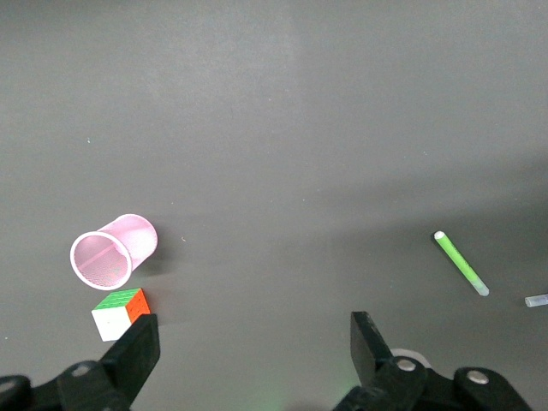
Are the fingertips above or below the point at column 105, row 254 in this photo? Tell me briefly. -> In the photo, the fingertips are below the point at column 105, row 254.
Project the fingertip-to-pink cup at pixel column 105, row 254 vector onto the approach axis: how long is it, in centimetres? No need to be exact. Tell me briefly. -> Estimated 36 cm.
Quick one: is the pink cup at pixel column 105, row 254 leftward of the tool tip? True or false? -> true
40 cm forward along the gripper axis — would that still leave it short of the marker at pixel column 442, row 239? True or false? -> false
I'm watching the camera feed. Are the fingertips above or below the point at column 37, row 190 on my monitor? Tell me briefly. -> In the frame, the fingertips are below the point at column 37, row 190.
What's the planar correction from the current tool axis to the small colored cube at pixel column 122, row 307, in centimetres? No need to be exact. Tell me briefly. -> Move the gripper 24 cm left and 13 cm down.
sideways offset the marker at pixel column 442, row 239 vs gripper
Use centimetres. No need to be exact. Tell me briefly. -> About 26 cm right, I think.
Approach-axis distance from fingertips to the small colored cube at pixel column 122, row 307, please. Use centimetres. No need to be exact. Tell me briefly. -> 35 cm more.
